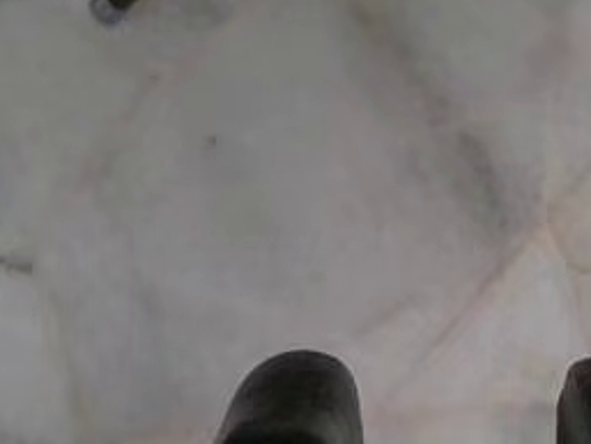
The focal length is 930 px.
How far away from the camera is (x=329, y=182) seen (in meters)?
0.761

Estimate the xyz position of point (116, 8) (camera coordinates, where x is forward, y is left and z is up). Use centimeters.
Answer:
(80.6, 15.0, 17.7)

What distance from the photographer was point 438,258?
73.0 centimetres

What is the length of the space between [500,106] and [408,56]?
8.9 centimetres

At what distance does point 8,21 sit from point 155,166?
0.637ft

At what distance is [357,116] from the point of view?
2.555ft

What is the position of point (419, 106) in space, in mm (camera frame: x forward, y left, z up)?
(776, -102, 93)

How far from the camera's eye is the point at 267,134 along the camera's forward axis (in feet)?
2.559

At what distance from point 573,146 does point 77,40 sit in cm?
42.8

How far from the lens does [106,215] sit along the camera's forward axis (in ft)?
2.517

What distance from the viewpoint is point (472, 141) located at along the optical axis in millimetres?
762

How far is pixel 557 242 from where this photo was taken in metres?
0.726

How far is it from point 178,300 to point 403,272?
0.179 metres

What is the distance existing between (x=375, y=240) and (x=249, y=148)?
0.430 feet

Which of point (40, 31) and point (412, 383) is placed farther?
point (40, 31)

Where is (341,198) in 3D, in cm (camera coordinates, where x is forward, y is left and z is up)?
(75.5, -3.7, 1.7)

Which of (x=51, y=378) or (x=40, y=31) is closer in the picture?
(x=51, y=378)

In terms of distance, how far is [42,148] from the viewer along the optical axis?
0.793 m

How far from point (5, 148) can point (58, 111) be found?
54 mm

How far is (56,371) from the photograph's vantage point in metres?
0.725
